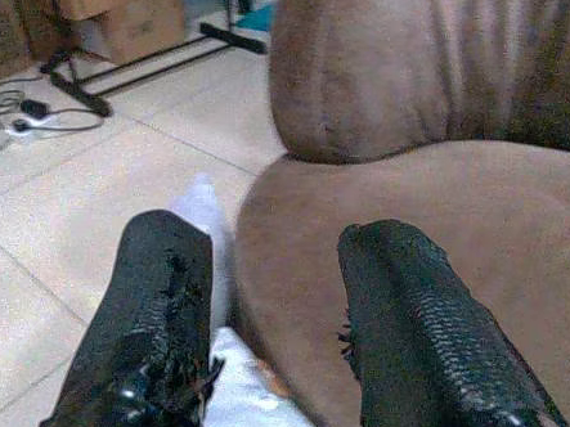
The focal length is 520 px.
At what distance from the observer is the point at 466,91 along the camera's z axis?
70.6 cm

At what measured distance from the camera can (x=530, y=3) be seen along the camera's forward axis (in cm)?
66.4

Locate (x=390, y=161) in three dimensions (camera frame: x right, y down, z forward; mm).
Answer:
(136, -68, 690)

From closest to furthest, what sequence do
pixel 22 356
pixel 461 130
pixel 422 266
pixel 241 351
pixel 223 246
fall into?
pixel 422 266 < pixel 241 351 < pixel 223 246 < pixel 461 130 < pixel 22 356

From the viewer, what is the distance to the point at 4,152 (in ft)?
4.649

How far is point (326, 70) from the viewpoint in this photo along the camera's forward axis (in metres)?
0.612

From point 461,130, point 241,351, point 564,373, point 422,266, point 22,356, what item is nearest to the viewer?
point 422,266

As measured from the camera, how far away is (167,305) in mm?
68

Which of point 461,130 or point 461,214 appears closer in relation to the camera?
point 461,214

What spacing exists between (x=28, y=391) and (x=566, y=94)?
36.40 inches

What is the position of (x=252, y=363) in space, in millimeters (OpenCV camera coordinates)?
(-31, 142, 502)

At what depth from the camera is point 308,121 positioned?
0.648 metres

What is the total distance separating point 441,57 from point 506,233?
0.821 feet

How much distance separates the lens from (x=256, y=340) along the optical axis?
523 millimetres

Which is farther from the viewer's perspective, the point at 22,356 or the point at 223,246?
the point at 22,356

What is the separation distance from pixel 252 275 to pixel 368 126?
246mm

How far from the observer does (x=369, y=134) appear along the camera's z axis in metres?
0.669

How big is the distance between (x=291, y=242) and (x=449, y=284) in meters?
0.494

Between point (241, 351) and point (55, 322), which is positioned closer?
point (241, 351)

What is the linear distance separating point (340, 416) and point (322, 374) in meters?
0.037

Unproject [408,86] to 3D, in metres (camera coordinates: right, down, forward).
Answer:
(0.155, -0.160, 0.666)

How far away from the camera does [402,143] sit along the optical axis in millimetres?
708

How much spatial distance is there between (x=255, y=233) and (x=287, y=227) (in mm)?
40
